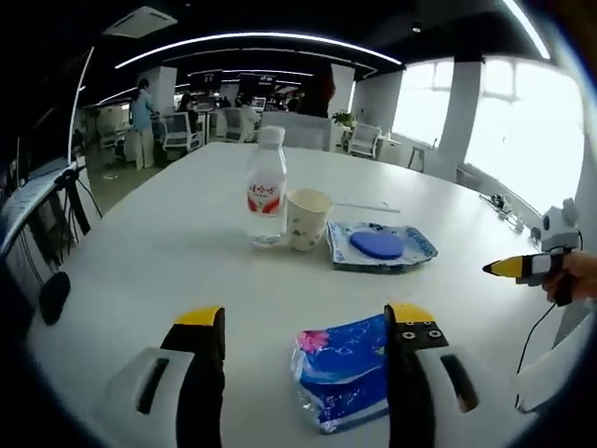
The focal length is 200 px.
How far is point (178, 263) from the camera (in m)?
0.238
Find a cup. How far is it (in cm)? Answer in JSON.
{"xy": [307, 218], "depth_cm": 26.7}
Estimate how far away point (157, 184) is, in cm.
43.7
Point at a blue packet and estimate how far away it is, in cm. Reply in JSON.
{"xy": [343, 372], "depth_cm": 12.8}
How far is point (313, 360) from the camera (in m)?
0.149
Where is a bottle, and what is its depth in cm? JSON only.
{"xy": [267, 187], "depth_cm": 24.6}
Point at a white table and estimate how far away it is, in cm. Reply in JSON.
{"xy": [140, 261], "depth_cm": 21.9}
